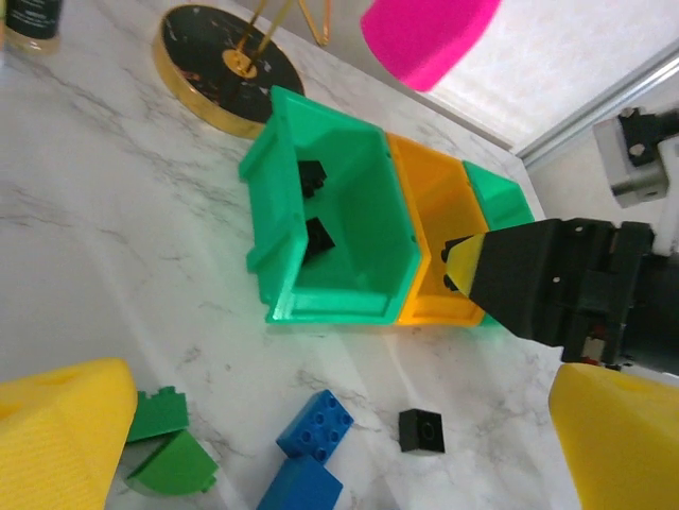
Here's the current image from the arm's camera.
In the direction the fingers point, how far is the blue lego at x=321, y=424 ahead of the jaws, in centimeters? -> About 12.0 cm along the axis.
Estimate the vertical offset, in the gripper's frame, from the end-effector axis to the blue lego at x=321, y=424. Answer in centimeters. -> For the arm to point straight at the blue lego at x=321, y=424, its up/down shift in the tool frame is 16.8 cm down.
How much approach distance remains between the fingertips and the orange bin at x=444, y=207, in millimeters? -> About 370 mm, forward only.
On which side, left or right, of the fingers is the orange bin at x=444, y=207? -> The orange bin at x=444, y=207? right.
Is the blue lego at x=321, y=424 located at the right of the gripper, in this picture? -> No
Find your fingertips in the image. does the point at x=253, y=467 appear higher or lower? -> In the image, the point at x=253, y=467 appears lower than the fingertips.
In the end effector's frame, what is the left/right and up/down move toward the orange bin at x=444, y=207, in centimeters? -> Move the gripper 11.2 cm right and 11.5 cm down.
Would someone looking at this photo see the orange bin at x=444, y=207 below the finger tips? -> No.
